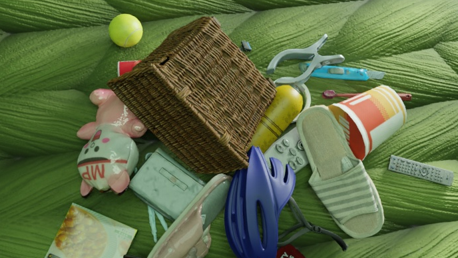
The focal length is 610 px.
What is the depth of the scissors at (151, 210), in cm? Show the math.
Opposite edges: (147, 152), (164, 230)
Actual span across the view ≈ 15.1 cm
Span in pixels = √((164 - 147)² + (230 - 152)²) = 80 px
Distance from the camera = focal length · actual span / span in pixels = 610 · 15.1 / 80 = 115.1 cm
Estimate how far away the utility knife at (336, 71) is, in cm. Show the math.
Opposite edges: (299, 68), (383, 78)
Actual span across the view ≈ 17.6 cm
Span in pixels = √((383 - 299)² + (78 - 68)²) = 85 px
Distance from the camera = focal length · actual span / span in pixels = 610 · 17.6 / 85 = 126.3 cm
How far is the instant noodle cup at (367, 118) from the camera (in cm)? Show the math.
Opposite edges: (344, 133), (403, 102)
Actual span across the view ≈ 13.3 cm
Span in pixels = √((403 - 344)² + (133 - 102)²) = 67 px
Distance from the camera = focal length · actual span / span in pixels = 610 · 13.3 / 67 = 121.1 cm
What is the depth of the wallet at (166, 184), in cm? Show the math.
Opposite edges: (141, 166), (190, 203)
Actual span across the view ≈ 11.6 cm
Span in pixels = √((190 - 141)² + (203 - 166)²) = 61 px
Distance from the camera = focal length · actual span / span in pixels = 610 · 11.6 / 61 = 116.0 cm
